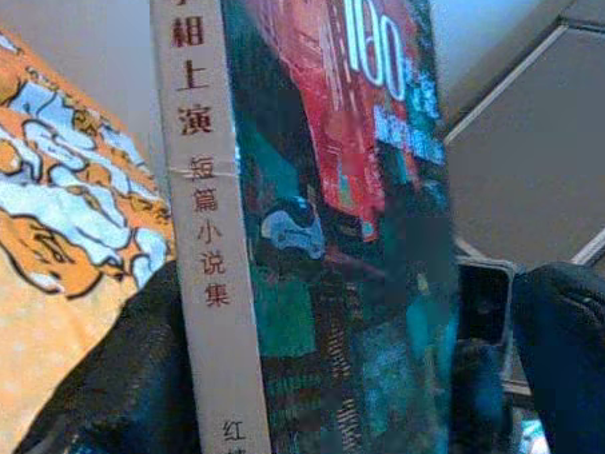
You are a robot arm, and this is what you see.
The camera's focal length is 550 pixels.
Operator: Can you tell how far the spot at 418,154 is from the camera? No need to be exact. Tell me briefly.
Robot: The spot at 418,154 has a depth from the camera of 17 cm.
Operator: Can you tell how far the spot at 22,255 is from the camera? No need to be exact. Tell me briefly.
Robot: The spot at 22,255 has a depth from the camera of 51 cm.
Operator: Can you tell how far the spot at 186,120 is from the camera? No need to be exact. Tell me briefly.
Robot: The spot at 186,120 has a depth from the camera of 7 cm.
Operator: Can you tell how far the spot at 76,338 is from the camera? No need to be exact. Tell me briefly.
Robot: The spot at 76,338 has a depth from the camera of 48 cm.
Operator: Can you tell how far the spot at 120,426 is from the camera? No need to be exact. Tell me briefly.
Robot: The spot at 120,426 has a depth from the camera of 6 cm.
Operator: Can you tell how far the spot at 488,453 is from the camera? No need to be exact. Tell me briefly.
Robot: The spot at 488,453 has a depth from the camera of 22 cm.
